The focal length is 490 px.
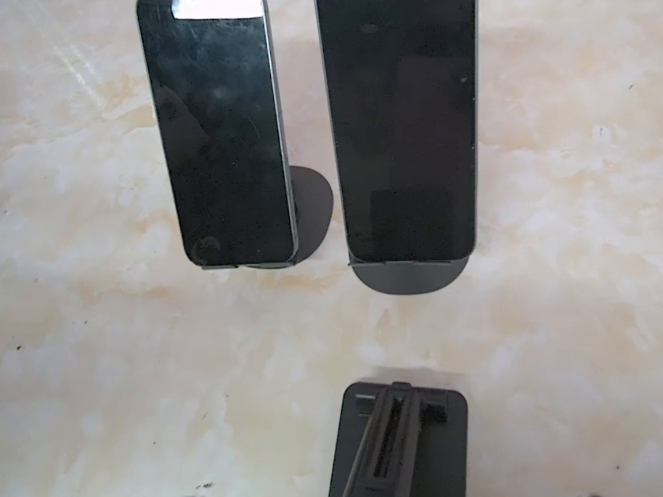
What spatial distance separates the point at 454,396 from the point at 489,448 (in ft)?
0.100

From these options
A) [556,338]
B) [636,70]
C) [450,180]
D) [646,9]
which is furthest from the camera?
[646,9]

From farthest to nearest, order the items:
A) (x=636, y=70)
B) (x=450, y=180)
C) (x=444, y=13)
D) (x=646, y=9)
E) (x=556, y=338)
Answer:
(x=646, y=9), (x=636, y=70), (x=556, y=338), (x=450, y=180), (x=444, y=13)

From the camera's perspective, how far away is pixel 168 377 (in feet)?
1.042

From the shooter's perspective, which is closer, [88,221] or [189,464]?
[189,464]

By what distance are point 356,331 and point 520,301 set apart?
0.331 ft

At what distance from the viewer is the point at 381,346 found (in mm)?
292

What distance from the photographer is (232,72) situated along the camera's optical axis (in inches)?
10.70

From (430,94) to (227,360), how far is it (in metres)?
0.195

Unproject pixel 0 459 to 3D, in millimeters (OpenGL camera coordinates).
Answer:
(-197, -120, -319)

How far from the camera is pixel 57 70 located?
50.5 centimetres

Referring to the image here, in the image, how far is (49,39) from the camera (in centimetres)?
53.6

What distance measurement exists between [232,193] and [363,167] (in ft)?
0.289

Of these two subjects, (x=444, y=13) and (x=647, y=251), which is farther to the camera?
(x=647, y=251)

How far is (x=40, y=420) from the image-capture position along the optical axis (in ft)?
1.067

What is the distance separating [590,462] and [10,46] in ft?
2.058

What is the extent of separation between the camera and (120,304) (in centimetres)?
35.3

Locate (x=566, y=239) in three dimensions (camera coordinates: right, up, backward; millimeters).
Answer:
(150, 5, -295)

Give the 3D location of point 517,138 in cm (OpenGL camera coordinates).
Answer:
(13.6, 7.4, -34.1)

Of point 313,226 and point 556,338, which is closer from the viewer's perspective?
point 556,338

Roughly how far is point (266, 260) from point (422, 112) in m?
0.131

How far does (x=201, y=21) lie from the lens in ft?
0.874

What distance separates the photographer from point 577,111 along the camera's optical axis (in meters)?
0.339
